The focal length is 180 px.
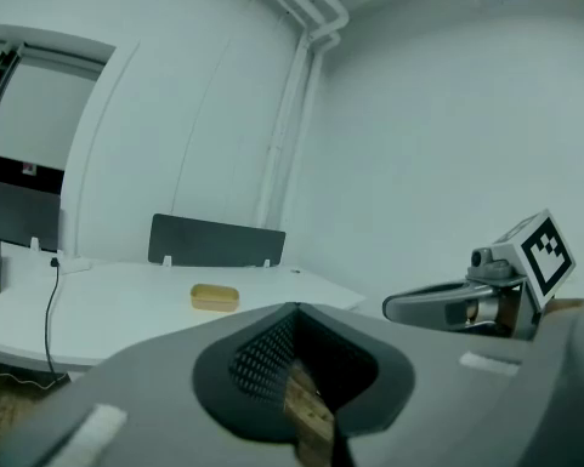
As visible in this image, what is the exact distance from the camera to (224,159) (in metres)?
1.004

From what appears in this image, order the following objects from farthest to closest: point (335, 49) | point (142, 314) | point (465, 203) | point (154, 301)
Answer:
point (335, 49) → point (465, 203) → point (154, 301) → point (142, 314)

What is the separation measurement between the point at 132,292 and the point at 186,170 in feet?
2.173

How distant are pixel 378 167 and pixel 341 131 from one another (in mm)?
455

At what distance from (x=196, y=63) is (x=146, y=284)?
3.894 ft

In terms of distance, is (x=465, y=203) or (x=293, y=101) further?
(x=293, y=101)

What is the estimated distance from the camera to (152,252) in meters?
0.749

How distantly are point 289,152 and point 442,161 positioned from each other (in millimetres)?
1027

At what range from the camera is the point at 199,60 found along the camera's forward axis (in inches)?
28.90

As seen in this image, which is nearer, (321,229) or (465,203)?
(465,203)

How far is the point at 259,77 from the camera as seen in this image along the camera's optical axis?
39.70 inches

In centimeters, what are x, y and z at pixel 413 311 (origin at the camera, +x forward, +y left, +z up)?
(14.9, -11.2, -7.5)

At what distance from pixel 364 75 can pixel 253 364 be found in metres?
1.785

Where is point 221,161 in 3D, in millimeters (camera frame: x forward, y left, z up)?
(999, 422, 420)

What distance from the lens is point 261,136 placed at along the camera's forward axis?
1.137 metres

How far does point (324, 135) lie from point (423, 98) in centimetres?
78.0

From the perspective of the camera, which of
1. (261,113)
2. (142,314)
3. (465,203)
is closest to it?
(142,314)

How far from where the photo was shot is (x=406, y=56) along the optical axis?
0.852m

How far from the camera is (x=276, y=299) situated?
794 mm

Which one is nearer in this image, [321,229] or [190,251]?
[190,251]

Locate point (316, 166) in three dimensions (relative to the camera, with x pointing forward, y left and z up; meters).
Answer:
(1.394, -0.195, 0.534)

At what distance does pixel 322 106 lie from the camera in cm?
138.1

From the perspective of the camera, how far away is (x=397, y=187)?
0.946 metres
